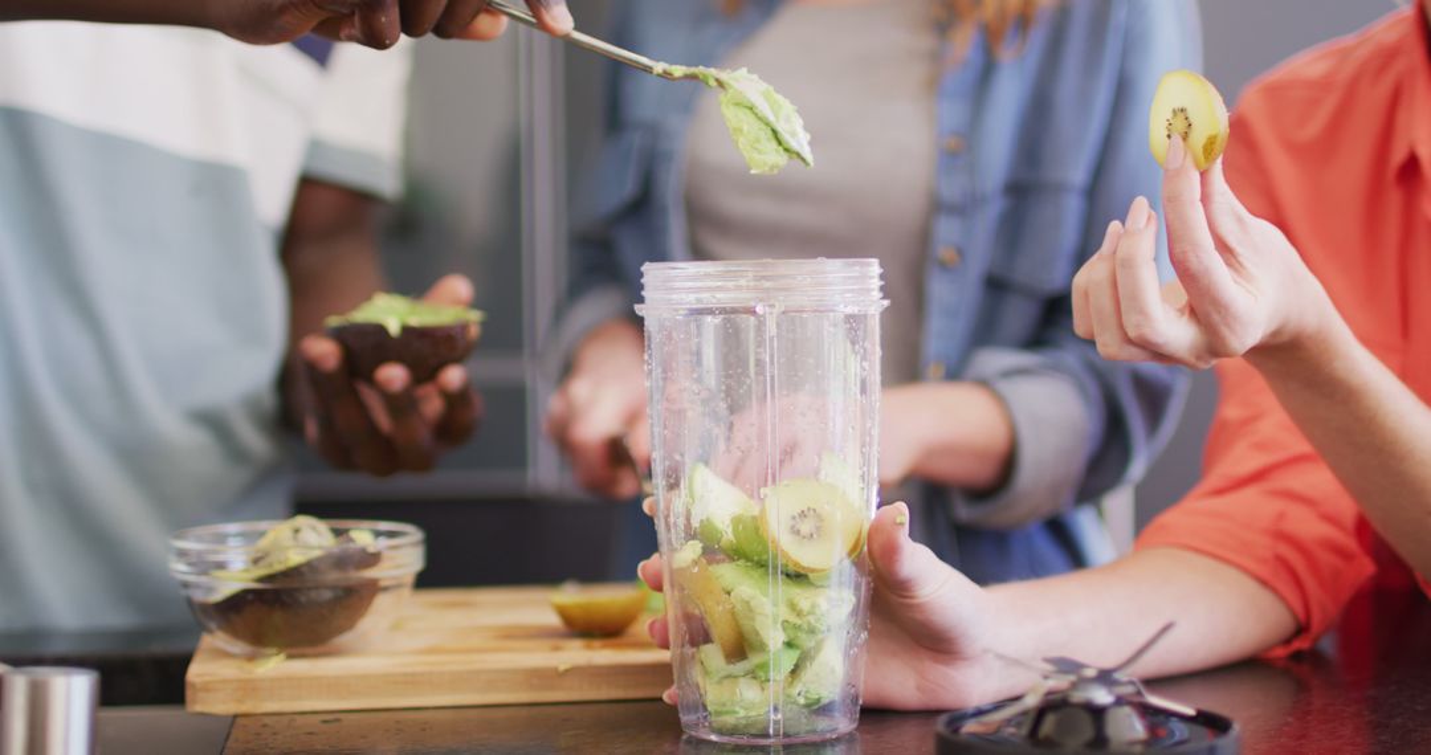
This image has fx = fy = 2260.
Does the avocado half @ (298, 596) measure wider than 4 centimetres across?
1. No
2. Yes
2. Yes
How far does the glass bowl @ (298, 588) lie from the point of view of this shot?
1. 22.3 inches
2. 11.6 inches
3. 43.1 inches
3. 43.1 inches
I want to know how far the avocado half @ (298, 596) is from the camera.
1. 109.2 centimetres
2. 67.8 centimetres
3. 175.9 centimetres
1. 109.2 centimetres
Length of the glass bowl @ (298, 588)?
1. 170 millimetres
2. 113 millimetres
2. 113 millimetres
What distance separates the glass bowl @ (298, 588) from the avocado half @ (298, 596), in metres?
0.004 metres.
